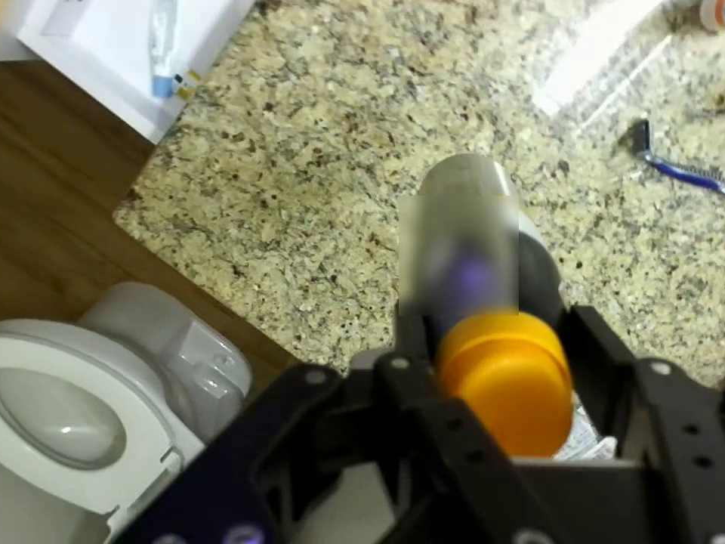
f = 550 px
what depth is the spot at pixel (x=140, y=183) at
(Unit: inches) Depth: 20.1 inches.
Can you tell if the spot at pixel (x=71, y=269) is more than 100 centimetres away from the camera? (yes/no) Yes
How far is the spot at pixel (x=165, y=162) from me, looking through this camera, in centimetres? It's 50.0 centimetres away.
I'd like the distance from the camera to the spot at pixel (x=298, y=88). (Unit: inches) Around 18.3 inches.
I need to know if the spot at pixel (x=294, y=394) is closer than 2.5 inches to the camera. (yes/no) No
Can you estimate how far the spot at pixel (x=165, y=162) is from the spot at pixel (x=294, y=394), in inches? About 17.2 inches apart.
